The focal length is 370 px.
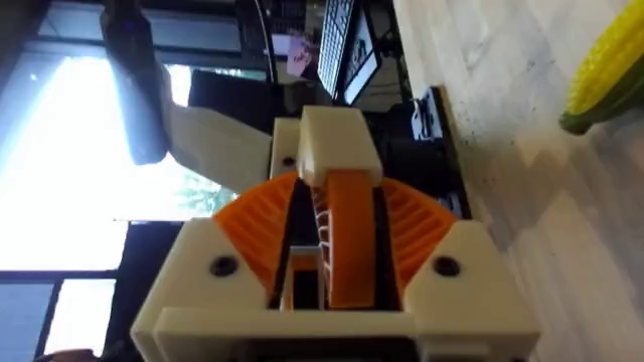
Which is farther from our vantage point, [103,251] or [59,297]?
[103,251]

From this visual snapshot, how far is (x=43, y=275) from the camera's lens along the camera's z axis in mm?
2228

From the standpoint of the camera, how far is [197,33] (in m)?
3.192

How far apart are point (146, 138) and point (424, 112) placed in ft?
1.031

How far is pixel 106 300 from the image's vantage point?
2245mm

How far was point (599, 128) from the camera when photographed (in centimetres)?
21.7

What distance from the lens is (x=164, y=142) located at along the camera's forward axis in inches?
11.55

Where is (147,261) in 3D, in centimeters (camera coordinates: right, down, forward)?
(-83.7, 40.3, 172.2)

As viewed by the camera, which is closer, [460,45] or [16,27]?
[460,45]

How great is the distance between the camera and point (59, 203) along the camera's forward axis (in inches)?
99.55

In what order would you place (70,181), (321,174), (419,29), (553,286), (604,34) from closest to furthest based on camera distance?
1. (321,174)
2. (604,34)
3. (553,286)
4. (419,29)
5. (70,181)

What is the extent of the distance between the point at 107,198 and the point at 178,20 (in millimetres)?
1632

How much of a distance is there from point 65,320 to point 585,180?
106.22 inches

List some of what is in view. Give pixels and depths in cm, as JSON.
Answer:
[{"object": "vegetable", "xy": [609, 65], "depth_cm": 17.8}]

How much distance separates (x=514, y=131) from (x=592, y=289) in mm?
129

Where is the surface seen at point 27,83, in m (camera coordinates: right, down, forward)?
(-2.357, -0.728, 2.904)

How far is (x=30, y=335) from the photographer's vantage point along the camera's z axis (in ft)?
6.810

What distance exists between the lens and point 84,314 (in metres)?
2.190
